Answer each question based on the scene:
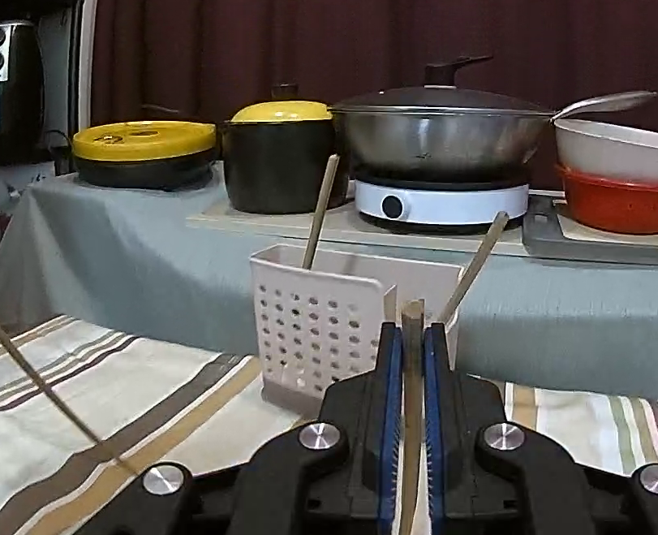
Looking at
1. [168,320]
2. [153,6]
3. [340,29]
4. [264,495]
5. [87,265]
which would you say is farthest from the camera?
[153,6]

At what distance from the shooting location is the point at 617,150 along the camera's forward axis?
525mm

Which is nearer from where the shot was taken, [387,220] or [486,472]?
[486,472]

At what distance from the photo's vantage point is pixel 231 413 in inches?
18.51

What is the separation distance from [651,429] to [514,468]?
16.89 inches

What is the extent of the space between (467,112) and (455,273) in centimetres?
23.6

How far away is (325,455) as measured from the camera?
0.252ft

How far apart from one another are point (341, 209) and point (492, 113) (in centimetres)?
32.3

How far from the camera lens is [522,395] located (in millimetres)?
487

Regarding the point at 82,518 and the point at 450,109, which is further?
the point at 450,109

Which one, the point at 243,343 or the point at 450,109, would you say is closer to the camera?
the point at 450,109

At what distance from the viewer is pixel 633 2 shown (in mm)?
777

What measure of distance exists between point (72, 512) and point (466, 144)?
0.564 meters

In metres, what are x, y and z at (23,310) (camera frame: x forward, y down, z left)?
(0.864, 0.099, 0.614)

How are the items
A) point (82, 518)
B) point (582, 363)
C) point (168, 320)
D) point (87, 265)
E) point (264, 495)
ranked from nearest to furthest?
point (264, 495) → point (82, 518) → point (582, 363) → point (168, 320) → point (87, 265)

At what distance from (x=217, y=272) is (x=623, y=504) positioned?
65.2 cm

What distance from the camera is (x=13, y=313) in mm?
879

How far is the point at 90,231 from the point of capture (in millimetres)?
799

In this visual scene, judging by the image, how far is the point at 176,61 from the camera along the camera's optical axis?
123.0 cm

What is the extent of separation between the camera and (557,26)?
877 millimetres

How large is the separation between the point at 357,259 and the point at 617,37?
0.800 meters

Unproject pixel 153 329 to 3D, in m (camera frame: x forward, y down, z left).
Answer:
(0.758, 0.101, 0.280)

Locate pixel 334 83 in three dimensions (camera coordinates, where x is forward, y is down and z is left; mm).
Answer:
(1113, -427, -5)
